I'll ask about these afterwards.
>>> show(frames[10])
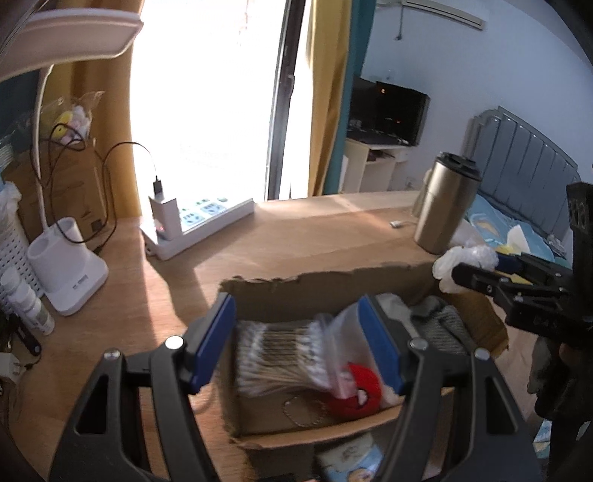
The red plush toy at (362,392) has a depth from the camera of 144 millimeters.
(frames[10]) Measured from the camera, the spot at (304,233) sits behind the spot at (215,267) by 81 millimeters.
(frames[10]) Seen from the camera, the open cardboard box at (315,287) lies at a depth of 197 millimeters.
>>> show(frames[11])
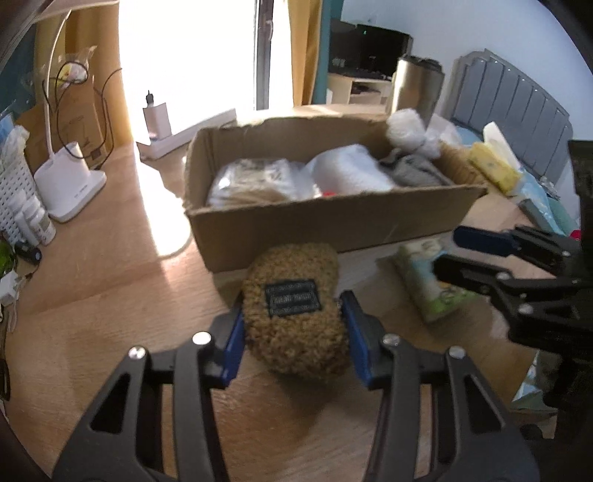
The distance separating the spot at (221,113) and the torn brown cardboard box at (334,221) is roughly 334 millimeters.
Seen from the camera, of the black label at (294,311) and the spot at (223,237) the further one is the spot at (223,237).
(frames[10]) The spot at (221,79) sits 857 millimeters from the camera.
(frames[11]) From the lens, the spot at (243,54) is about 871 millimeters away.
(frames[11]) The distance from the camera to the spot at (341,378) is 118 millimeters.
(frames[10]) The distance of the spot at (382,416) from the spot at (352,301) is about 121 millimeters.
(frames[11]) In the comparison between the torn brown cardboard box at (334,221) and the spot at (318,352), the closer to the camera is the spot at (318,352).
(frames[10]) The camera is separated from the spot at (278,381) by 144 millimeters.
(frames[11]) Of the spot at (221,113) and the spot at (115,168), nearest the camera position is the spot at (115,168).
